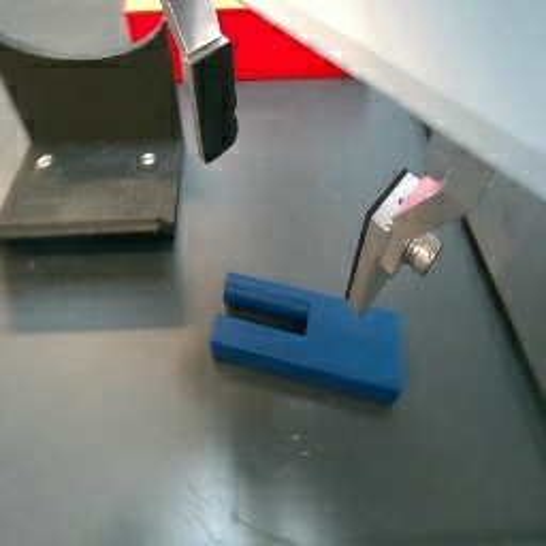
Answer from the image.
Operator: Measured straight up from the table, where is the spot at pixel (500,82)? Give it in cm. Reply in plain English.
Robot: It's 14.3 cm up.
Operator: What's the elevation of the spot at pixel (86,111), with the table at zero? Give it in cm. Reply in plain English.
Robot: It's 2.7 cm up.
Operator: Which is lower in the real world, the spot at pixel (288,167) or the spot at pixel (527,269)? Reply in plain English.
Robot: It's the spot at pixel (288,167).
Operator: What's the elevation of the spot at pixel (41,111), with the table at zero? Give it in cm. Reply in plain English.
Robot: Its height is 2.7 cm.
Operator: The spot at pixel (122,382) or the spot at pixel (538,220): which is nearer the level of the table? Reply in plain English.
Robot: It's the spot at pixel (122,382).
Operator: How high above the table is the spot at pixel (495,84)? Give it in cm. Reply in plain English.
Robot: It's 14.3 cm up.
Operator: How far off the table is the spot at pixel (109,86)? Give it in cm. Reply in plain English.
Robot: Its height is 4.2 cm.
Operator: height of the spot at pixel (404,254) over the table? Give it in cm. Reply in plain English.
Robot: Its height is 9.0 cm.
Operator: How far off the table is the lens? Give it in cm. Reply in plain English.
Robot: It's 17.2 cm up.
